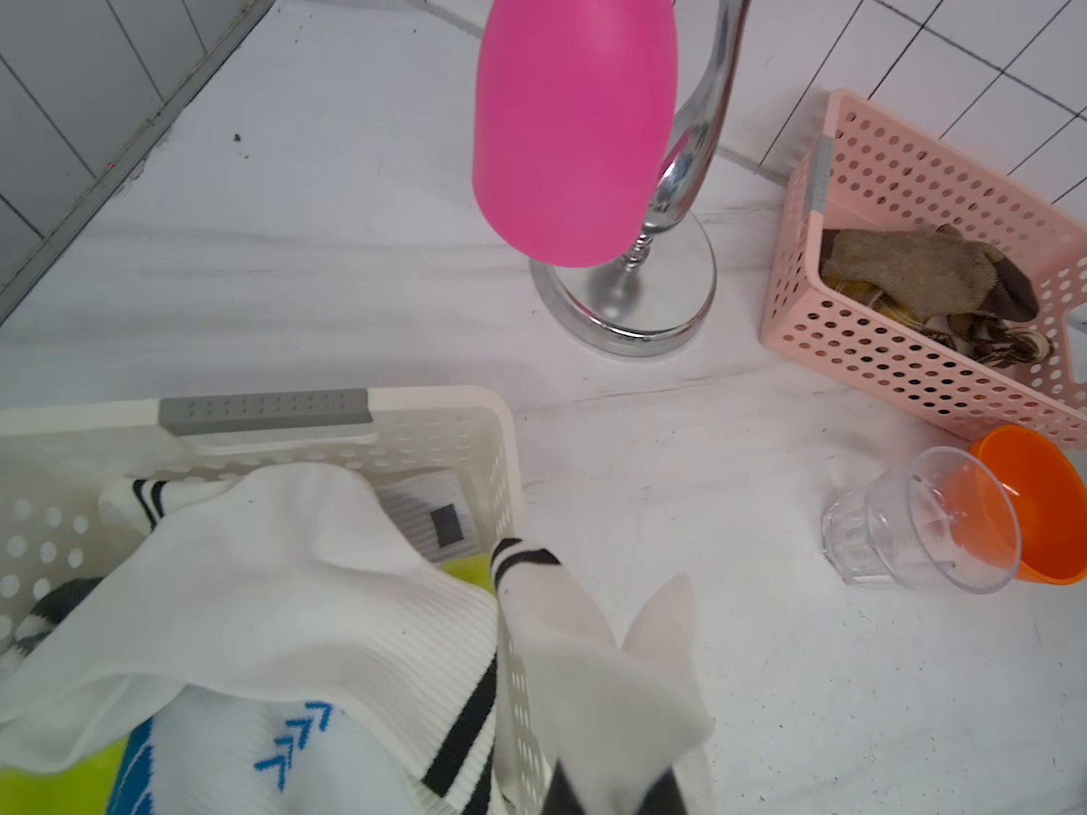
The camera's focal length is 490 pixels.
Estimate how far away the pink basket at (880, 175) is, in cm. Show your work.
Actual size ≈ 22.5 cm
Opposite edges: (913, 413), (1021, 187)
Apparent size = √((1021 - 913)² + (413 - 187)²) = 250 px
Depth = focal length × actual size / apparent size = 490 × 22.5 / 250 = 44.1 cm
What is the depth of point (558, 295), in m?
0.341
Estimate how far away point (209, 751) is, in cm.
16.3
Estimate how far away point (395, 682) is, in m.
0.196
